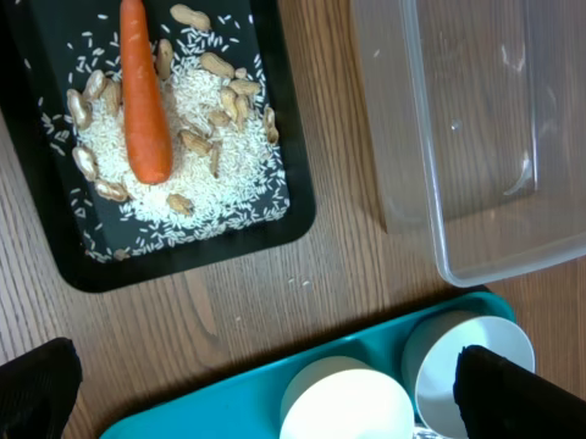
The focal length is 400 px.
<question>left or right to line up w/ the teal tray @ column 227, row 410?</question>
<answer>left</answer>
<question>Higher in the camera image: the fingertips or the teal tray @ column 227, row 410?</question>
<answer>the fingertips</answer>
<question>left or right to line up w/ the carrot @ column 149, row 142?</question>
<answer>left</answer>
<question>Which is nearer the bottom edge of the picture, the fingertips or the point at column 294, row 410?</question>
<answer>the point at column 294, row 410</answer>
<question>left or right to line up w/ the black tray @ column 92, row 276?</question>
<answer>left</answer>
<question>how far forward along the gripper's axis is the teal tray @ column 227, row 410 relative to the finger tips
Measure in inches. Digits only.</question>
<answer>6.7</answer>
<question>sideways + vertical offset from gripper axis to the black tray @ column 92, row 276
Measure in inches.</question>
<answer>5.2 left; 3.8 down</answer>
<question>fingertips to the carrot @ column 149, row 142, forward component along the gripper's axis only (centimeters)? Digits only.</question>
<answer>19.3</answer>
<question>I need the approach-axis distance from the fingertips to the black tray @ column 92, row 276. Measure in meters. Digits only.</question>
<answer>0.176</answer>
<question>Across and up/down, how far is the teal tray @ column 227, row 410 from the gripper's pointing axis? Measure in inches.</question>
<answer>1.4 left; 9.3 down</answer>
